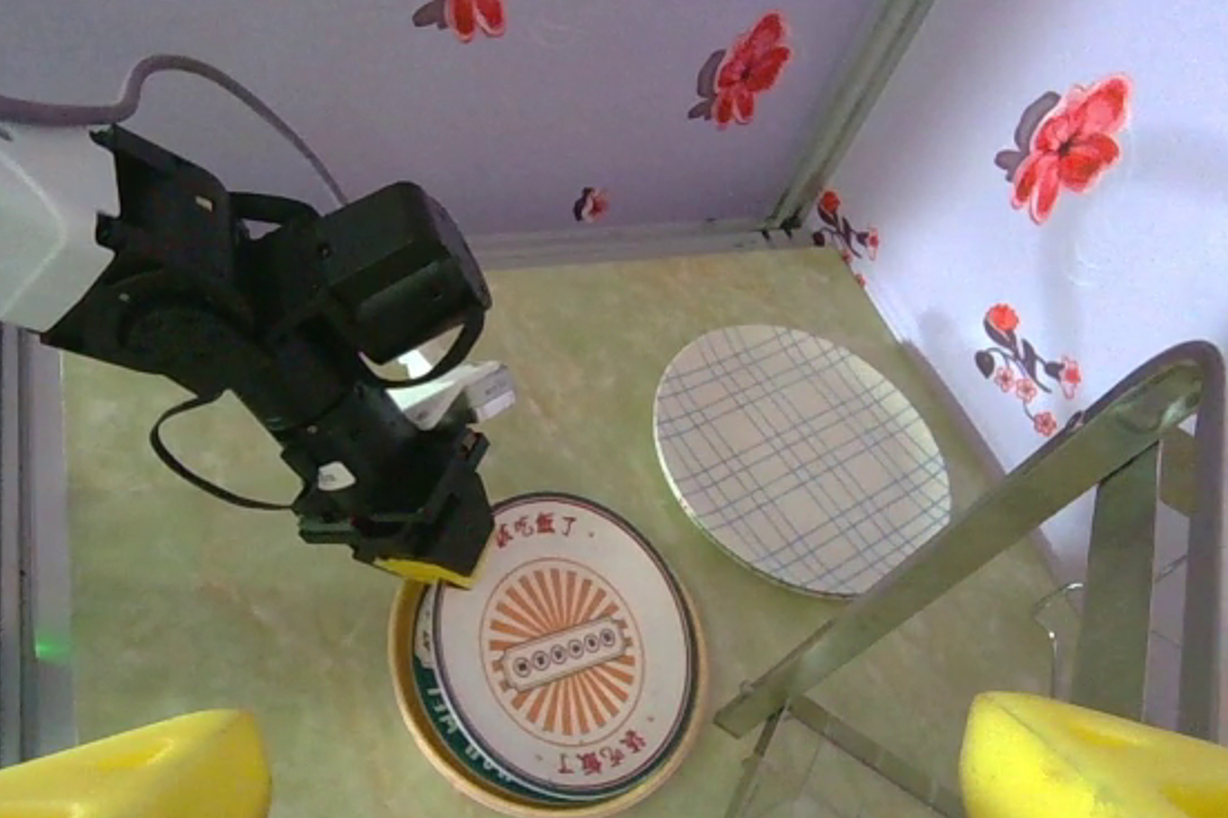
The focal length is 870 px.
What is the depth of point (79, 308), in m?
0.301
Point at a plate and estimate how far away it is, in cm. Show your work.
Position in the image: (571, 651)
Edges: (474, 743), (658, 559)
Apparent span = √((658 − 474)² + (743 − 559)²) = 260 px
Physical span ≈ 16.8 cm
Distance = focal length × physical span / apparent span = 870 × 16.8 / 260 = 56.2 cm
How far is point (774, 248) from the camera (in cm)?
90.2
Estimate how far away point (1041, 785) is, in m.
0.078
